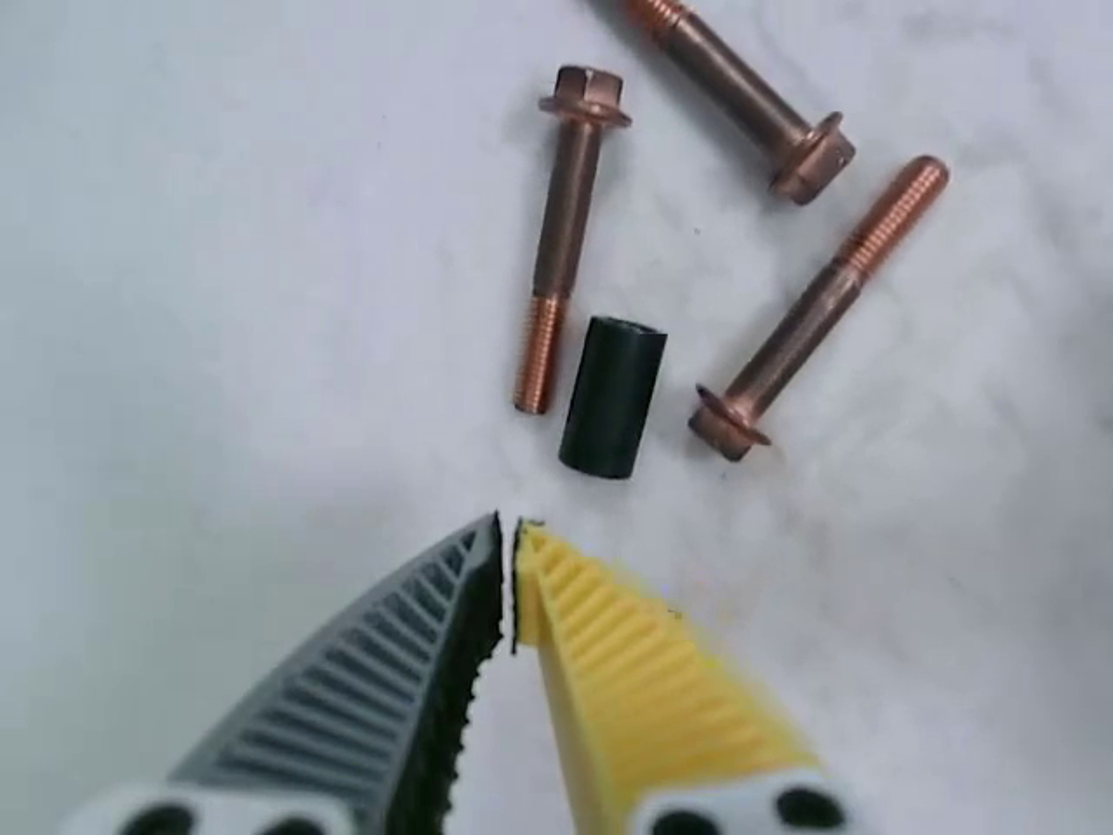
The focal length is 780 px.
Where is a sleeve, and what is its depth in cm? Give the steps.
Pixel: (614, 397)
Endpoints: (591, 475), (630, 320)
Size in pixels = √((630 - 591)² + (475 - 320)²) = 160 px
Physical size ≈ 3.5 cm
Depth = focal length × physical size / size in pixels = 780 × 3.5 / 160 = 17.1 cm
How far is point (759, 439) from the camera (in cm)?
17.1
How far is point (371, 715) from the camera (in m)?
0.087
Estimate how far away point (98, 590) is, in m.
0.213
